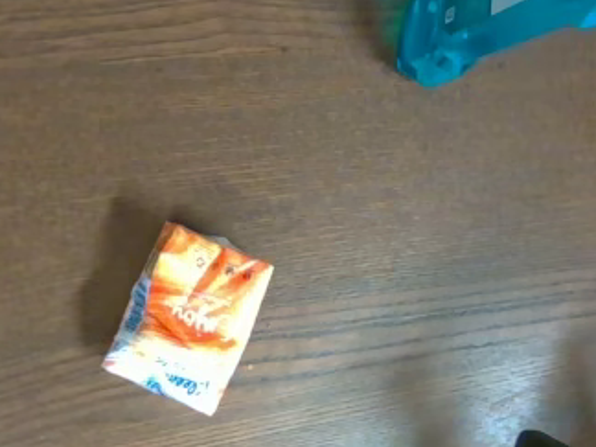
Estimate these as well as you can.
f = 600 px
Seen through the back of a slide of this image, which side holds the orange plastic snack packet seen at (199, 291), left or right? Right.
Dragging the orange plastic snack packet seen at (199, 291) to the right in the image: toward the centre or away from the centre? Toward the centre.
